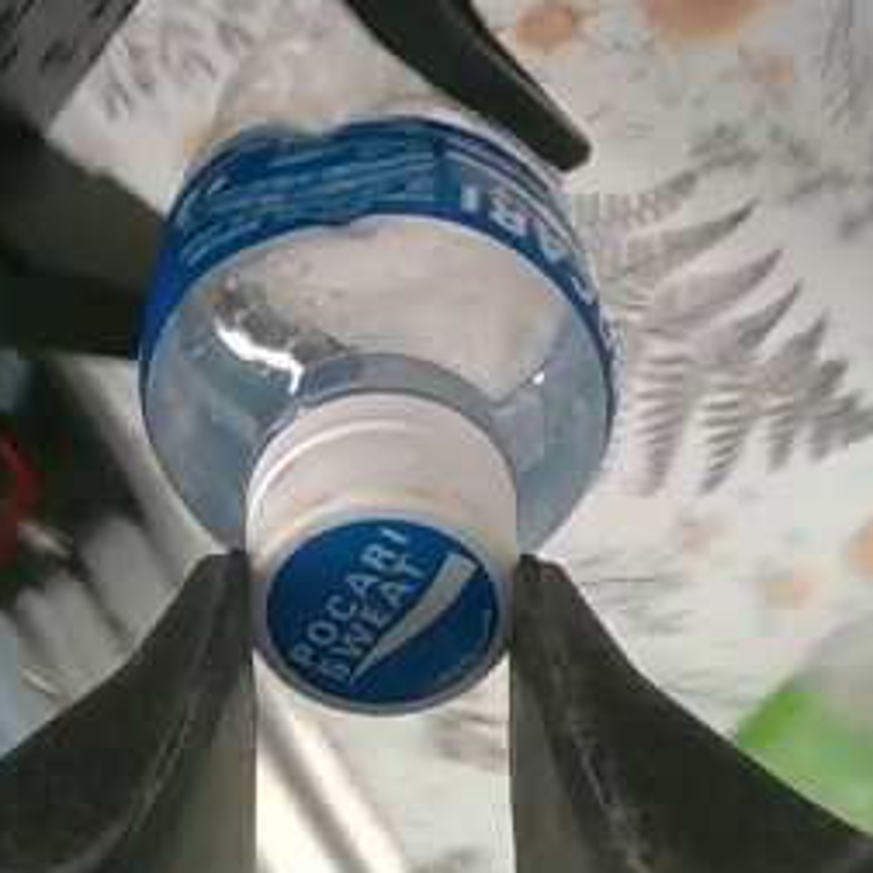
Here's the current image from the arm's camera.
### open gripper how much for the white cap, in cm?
2.7

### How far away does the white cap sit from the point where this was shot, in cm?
13.4

